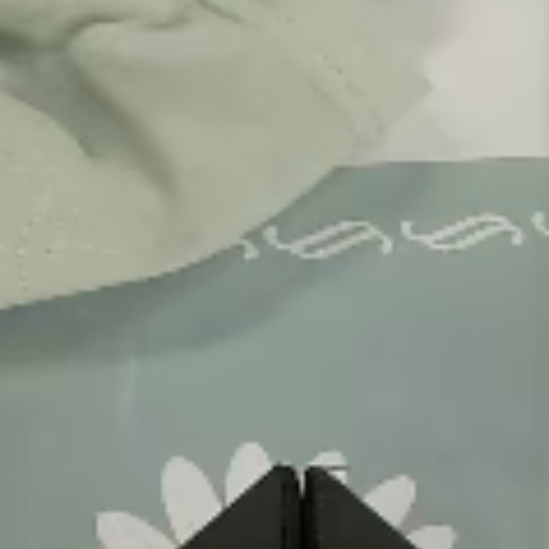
In camera coordinates, the spot at pixel <422, 2> has a depth of 27.5 cm.
Measured point to point, the spot at pixel <422, 2> and the spot at pixel <288, 140> are 4.7 cm apart.
From where the picture was taken, the spot at pixel <463, 6> is about 27.7 cm away.
The segment joining the spot at pixel <149, 66> and the spot at pixel <122, 500> has a length of 11.1 cm.
The spot at pixel <288, 140> is at a depth of 27.7 cm.
